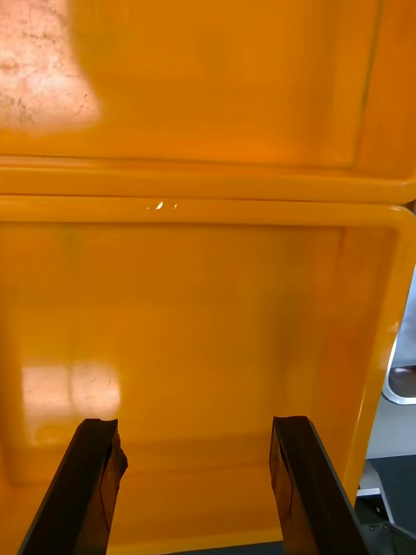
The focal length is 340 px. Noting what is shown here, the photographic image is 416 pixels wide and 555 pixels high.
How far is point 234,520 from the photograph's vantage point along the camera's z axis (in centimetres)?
32.1

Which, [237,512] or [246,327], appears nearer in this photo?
[246,327]

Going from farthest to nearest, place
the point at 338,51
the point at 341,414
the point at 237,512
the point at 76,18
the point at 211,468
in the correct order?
the point at 211,468 → the point at 237,512 → the point at 341,414 → the point at 338,51 → the point at 76,18

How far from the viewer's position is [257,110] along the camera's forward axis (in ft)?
0.823

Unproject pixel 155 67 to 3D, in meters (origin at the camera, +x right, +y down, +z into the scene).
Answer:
(-0.031, -0.140, 0.234)

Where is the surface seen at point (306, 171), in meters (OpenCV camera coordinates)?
(0.074, -0.068, 0.236)

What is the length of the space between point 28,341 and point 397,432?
0.394 m

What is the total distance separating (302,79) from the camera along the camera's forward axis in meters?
0.248

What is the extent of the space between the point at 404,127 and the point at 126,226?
0.205 m

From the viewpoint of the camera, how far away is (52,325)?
0.283 metres

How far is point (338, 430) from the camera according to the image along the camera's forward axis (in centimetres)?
30.1

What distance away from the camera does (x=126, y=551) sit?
0.292 metres

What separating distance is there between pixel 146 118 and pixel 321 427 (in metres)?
0.317

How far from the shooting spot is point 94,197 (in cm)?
19.5

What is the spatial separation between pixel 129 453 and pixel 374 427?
0.862 ft

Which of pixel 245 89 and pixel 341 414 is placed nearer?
pixel 245 89

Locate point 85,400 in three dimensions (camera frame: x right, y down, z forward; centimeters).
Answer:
(-10.5, 12.0, 31.0)

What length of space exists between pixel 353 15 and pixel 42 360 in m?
0.359

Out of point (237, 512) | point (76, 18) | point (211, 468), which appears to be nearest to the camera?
point (76, 18)

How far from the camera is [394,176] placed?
0.729ft

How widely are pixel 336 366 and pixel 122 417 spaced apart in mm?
203

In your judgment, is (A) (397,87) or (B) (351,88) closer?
(A) (397,87)

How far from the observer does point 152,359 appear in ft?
0.999
